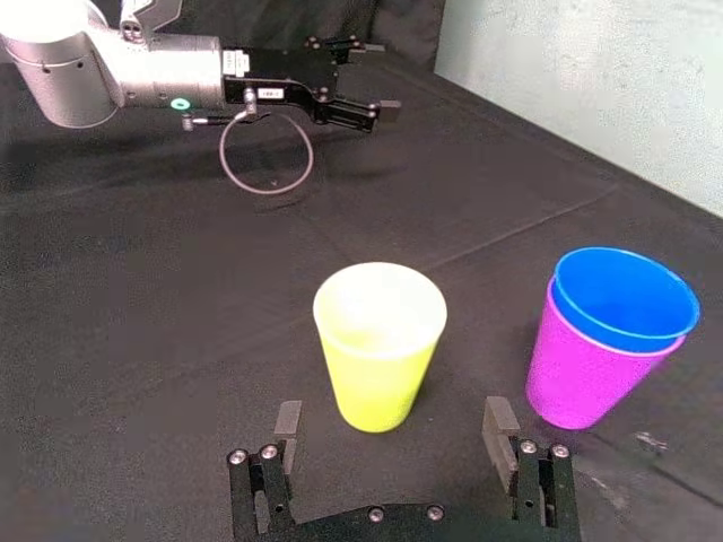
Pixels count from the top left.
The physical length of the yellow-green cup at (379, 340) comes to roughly nine centimetres.
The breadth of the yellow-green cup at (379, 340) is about six centimetres.
